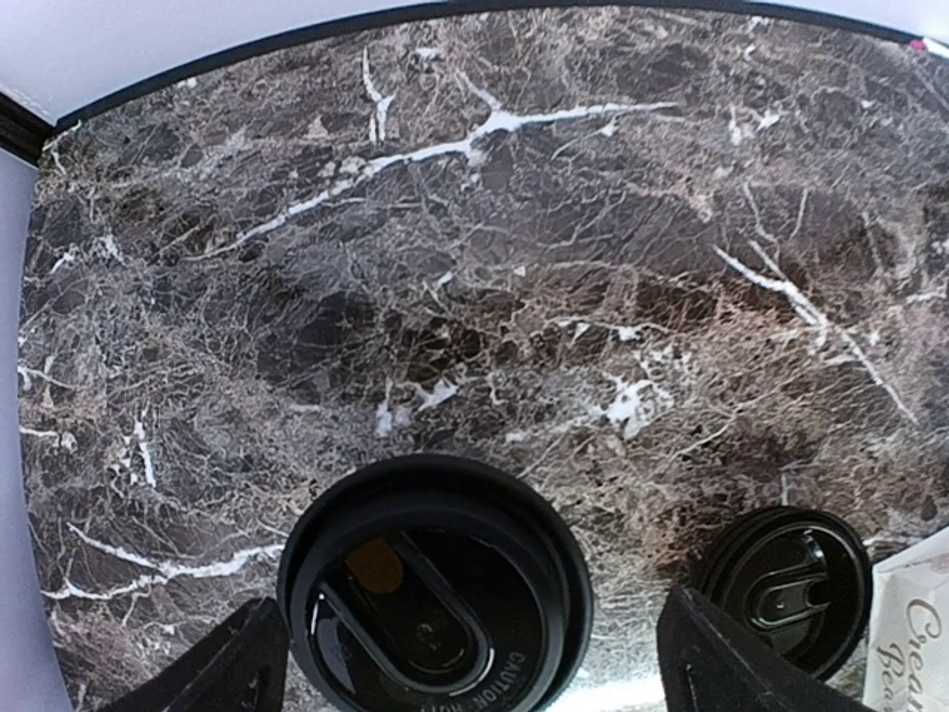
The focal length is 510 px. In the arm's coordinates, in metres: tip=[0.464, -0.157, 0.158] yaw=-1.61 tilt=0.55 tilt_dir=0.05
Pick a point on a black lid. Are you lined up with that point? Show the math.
Black lid: pixel (433, 586)
Where the gripper would land: (478, 593)
Gap right in the image: about -0.011 m
Gap up in the image: about 0.002 m
Image right, in the arm's axes = (cos(yaw), sin(yaw)) = (cos(-1.61), sin(-1.61)) = (-0.039, -0.999)
Image up, in the arm's axes = (-sin(yaw), cos(yaw)) = (0.999, -0.039)
Move = gap right * image right + gap up * image up = -0.011 * (-0.039, -0.999) + 0.002 * (0.999, -0.039) = (0.002, 0.011) m
New position = tip + move = (0.464, -0.157) + (0.002, 0.011) = (0.466, -0.146) m
Length of the move = sqrt(0.002^2 + 0.011^2) = 0.011 m
Lined up (within 0.02 m)? 0.011 < 0.02, so yes
